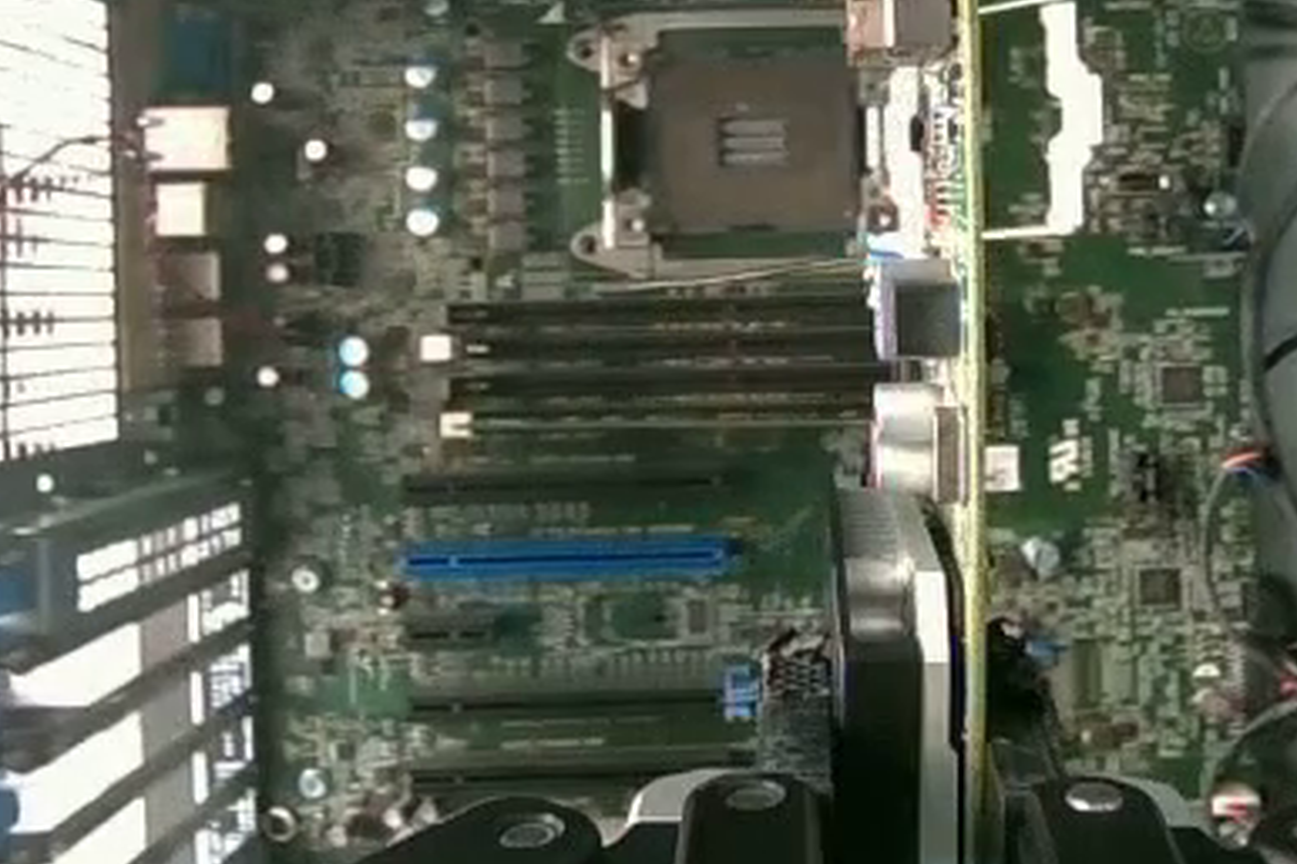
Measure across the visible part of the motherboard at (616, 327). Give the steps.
Actual size ≈ 29.6 cm
Endpoints: (179, 363), (1234, 277)
Size in pixels = √((1234 - 179)² + (363 - 277)²) = 1058 px
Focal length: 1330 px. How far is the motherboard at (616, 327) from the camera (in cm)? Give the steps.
Depth = focal length × actual size / size in pixels = 1330 × 29.6 / 1058 = 37.2 cm
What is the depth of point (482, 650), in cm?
37.6
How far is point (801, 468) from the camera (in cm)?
37.9
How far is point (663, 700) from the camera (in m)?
0.377
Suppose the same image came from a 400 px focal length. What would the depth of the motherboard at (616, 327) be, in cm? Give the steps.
Depth = focal length × actual size / size in pixels = 400 × 29.6 / 1058 = 11.2 cm
